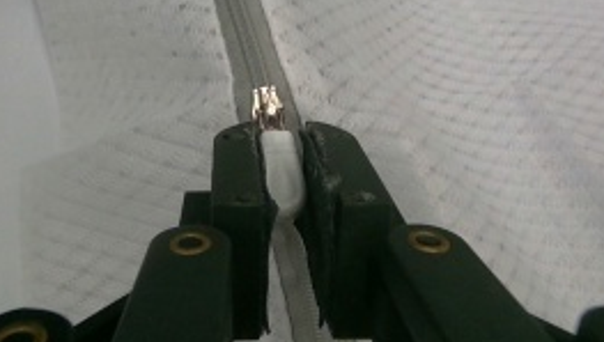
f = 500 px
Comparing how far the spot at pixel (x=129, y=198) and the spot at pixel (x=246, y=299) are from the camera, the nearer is the spot at pixel (x=246, y=299).
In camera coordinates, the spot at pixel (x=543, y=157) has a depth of 168 mm.
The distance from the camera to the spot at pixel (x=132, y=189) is 162 mm.
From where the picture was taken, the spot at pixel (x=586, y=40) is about 187 mm away.
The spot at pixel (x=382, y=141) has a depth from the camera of 165 mm.
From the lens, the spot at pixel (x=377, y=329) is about 77 mm away.
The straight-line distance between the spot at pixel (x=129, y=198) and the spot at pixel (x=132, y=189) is 3 mm.
